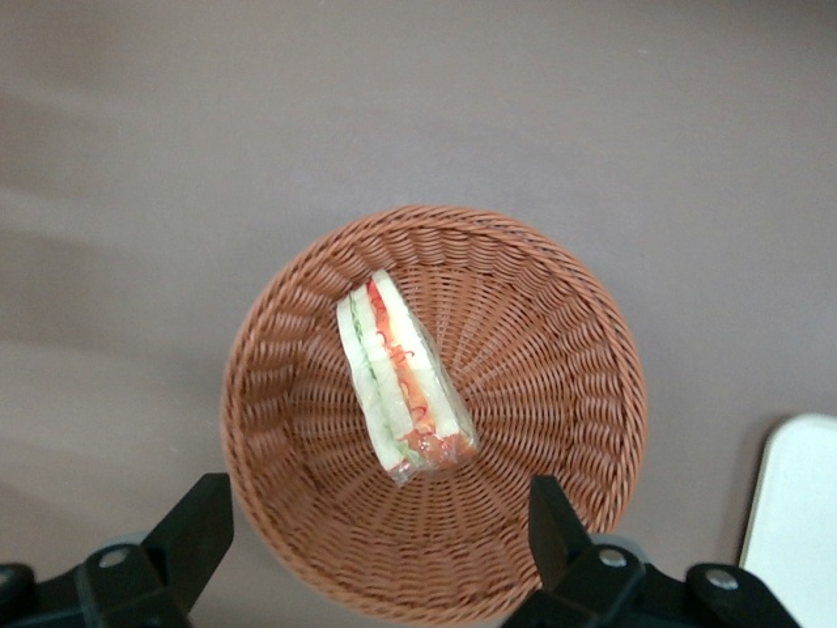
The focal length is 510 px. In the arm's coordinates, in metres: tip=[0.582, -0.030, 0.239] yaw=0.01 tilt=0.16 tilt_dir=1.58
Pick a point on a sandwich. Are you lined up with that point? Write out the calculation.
Sandwich: pixel (404, 385)
Going straight down, the gripper lands at: (399, 414)
Offset right in the image ≈ 0.003 m
Offset up in the image ≈ 0.014 m
Image right, in the arm's axes = (cos(yaw), sin(yaw)) = (cos(0.01), sin(0.01)) = (1.000, 0.010)
Image up, in the arm's axes = (-sin(yaw), cos(yaw)) = (-0.010, 1.000)
Move = offset right × image right + offset up × image up = 0.003 × (1.000, 0.010) + 0.014 × (-0.010, 1.000) = (0.003, 0.014) m
Target = tip + move = (0.582, -0.030) + (0.003, 0.014) = (0.585, -0.016) m
Length of the move = √(0.003² + 0.014²) = 0.014 m
Lined up (within 0.02 m)? 0.014 < 0.02, so yes
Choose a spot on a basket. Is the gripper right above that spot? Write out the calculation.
Basket: pixel (576, 394)
Going straight down, the gripper lands at: (399, 414)
Offset right in the image ≈ 0.131 m
Offset up in the image ≈ -0.008 m, after correcting for the viewing angle (in raw pixels, the point is above the landing spot)
Image right, in the arm's axes = (cos(yaw), sin(yaw)) = (cos(0.01), sin(0.01)) = (1.000, 0.010)
Image up, in the arm's axes = (-sin(yaw), cos(yaw)) = (-0.010, 1.000)
Move = offset right × image right + offset up × image up = 0.131 × (1.000, 0.010) + (-0.008) × (-0.010, 1.000) = (0.131, -0.007) m
Target = tip + move = (0.582, -0.030) + (0.131, -0.007) = (0.713, -0.037) m
Length of the move = √(0.131² + (-0.007)²) = 0.131 m
Lined up (within 0.02 m)? 0.131 ≥ 0.02, so no
